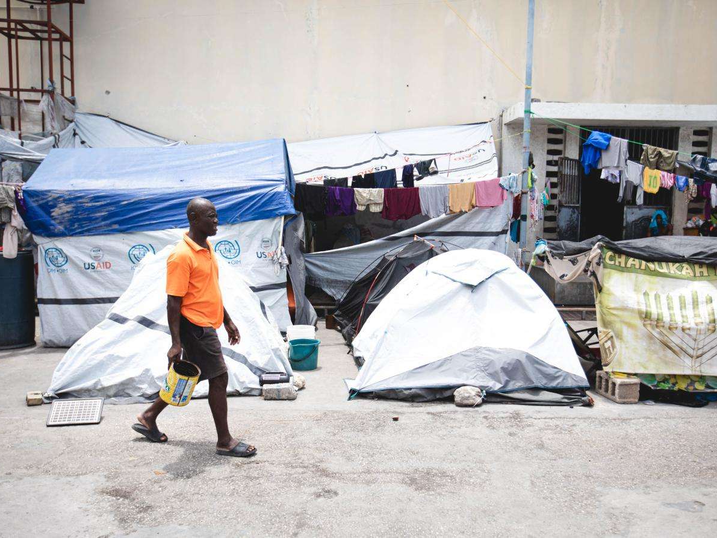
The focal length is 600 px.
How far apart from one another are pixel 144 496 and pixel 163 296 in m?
2.82

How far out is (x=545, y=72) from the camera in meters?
12.6

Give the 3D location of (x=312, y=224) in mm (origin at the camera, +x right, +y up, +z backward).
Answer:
(-904, 868, -11626)

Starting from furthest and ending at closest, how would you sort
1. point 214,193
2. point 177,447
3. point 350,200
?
point 350,200, point 214,193, point 177,447

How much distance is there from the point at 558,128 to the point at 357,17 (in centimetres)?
487

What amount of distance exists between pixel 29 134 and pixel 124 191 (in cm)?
447

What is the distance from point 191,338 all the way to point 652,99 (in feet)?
39.0

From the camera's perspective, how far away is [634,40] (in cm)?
1255

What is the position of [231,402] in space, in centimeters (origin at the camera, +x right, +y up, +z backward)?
(-126, -132, -590)

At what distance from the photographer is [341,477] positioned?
4.20 meters

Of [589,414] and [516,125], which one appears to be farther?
[516,125]

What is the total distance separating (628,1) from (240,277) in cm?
1052

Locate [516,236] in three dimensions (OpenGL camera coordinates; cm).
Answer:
(293, 60, -1101)

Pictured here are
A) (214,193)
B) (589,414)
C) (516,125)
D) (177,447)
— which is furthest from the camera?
(516,125)

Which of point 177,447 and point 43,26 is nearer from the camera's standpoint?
point 177,447

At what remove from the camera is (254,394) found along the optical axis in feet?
20.1

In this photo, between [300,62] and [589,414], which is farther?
[300,62]

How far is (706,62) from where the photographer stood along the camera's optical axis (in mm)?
12645

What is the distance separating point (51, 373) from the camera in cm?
688

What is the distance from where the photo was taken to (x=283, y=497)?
388 centimetres

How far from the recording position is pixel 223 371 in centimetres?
447

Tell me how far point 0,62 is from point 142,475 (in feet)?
38.9

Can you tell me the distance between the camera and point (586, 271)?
21.6 ft
